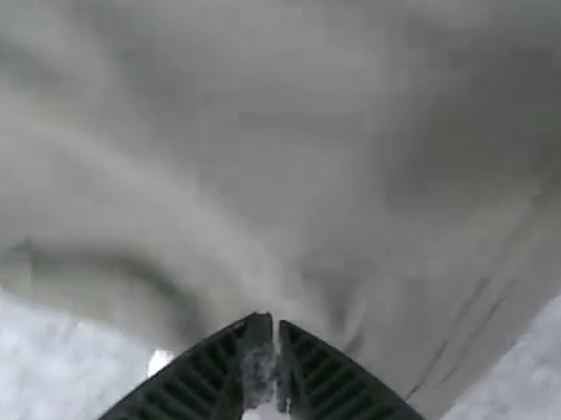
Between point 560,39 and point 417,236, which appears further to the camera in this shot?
point 417,236

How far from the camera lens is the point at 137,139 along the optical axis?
16.8 centimetres

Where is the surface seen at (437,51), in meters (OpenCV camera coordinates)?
(0.039, -0.039, 0.146)

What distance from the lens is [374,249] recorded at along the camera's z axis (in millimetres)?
176

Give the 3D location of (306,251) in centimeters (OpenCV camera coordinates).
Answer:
(0.8, 1.2, 17.2)

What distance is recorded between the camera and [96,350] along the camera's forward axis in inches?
8.24

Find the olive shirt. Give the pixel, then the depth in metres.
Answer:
(275, 118), 0.160 metres

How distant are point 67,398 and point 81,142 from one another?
108 mm

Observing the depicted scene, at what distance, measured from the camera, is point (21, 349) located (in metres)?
0.21

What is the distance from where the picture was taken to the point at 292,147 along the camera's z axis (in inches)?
6.42

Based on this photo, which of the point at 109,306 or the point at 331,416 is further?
the point at 109,306

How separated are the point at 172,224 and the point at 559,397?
142 millimetres

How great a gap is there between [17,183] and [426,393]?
148mm

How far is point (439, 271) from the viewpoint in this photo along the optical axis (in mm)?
177

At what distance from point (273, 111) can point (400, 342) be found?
84 mm

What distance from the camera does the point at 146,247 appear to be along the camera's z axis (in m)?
0.19

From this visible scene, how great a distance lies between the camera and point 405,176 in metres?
0.16

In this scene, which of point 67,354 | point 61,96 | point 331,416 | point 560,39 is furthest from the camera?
point 67,354
